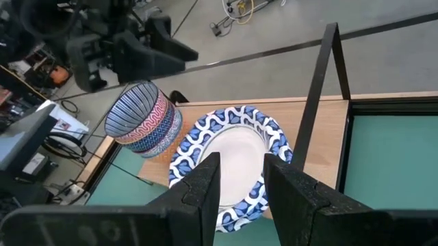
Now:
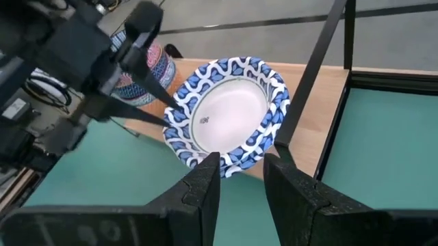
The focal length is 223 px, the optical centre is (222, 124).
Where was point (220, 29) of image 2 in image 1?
[221, 64]
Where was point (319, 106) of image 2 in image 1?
[325, 139]
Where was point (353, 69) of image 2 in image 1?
[352, 97]
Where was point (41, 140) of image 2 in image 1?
[60, 196]
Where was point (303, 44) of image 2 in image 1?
[303, 70]
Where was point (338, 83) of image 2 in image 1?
[340, 114]
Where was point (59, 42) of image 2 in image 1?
moved
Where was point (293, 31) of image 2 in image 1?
[291, 58]
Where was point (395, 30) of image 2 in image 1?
[391, 45]
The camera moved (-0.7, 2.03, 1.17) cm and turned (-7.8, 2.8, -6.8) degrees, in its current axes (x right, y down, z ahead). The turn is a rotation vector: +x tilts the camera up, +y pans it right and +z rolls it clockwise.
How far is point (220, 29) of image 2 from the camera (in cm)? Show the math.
Match in image 1: (221, 64)
Lens distortion: small
Without the rotation = (221, 64) rotated by (7.8, -2.8, 6.8) degrees = (219, 30)
Parallax in x = 219 − 220 = -1 px, too small to triangulate
Estimated depth ≈ 227.8 cm
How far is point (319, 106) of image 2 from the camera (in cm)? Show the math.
Match in image 1: (325, 139)
Lens distortion: small
Without the rotation = (325, 139) rotated by (7.8, -2.8, 6.8) degrees = (311, 120)
Parallax in y = 120 − 106 = 14 px
Pixels from centre = 120 − 124 = -4 px
Depth = (focal length × move down − pixels from centre × move ahead) ÷ parallax = (223 × 2.03 − (-4) × 1.17) ÷ 14 = (452.69 − (-4.68)) ÷ 14 = 457.37 ÷ 14 = 32.7 cm
